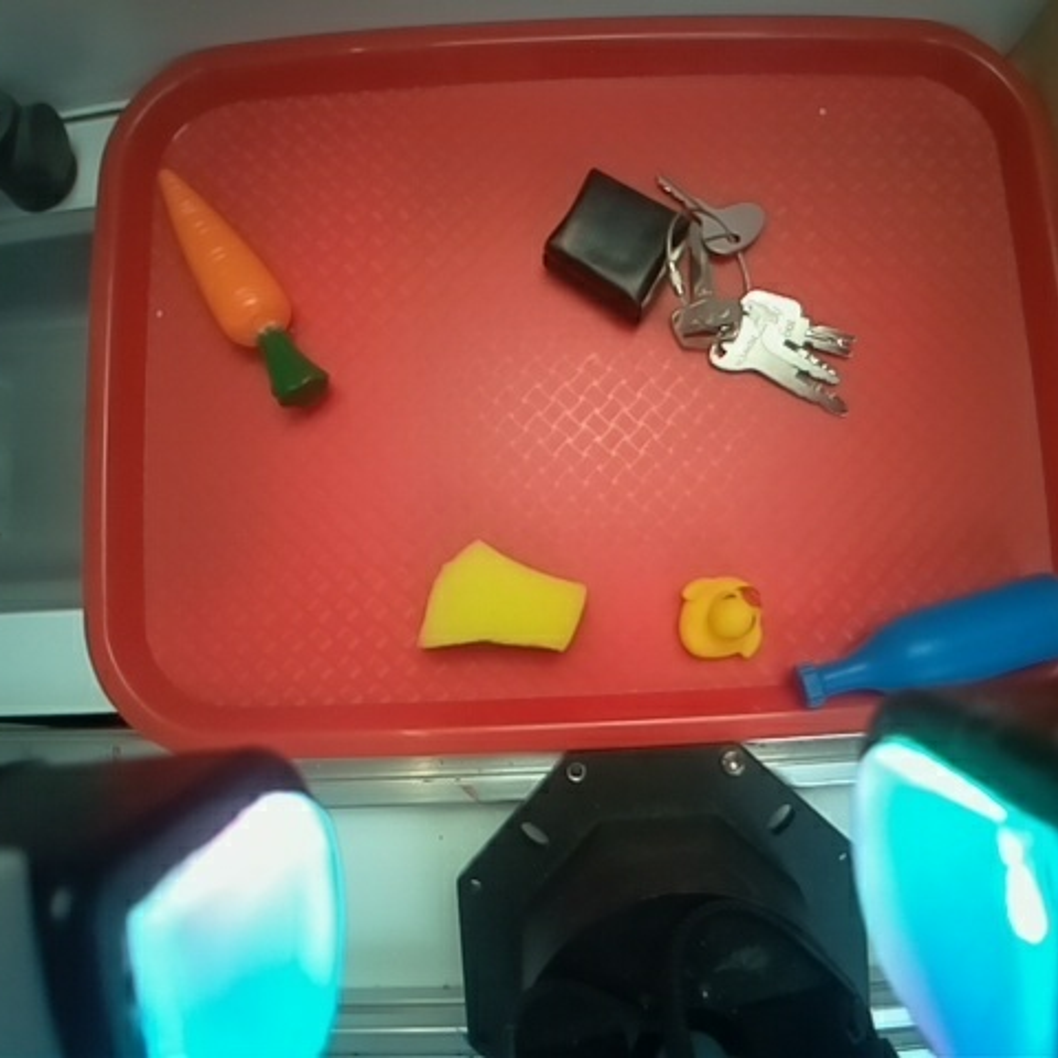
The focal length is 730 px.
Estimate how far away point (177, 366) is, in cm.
30.3
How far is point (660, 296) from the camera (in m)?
0.313
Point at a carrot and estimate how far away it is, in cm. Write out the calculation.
Position in the image: (230, 263)
Endpoints: (208, 305), (265, 268)
Size in the image = sqrt((265 - 208)^2 + (305 - 268)^2) = 68 px
Actual size: about 2.9 cm
Distance = focal length * actual size / size in the image = 730 * 2.9 / 68 = 31.1 cm
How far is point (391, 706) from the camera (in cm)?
29.6
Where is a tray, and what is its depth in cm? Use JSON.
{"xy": [486, 472], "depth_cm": 30.5}
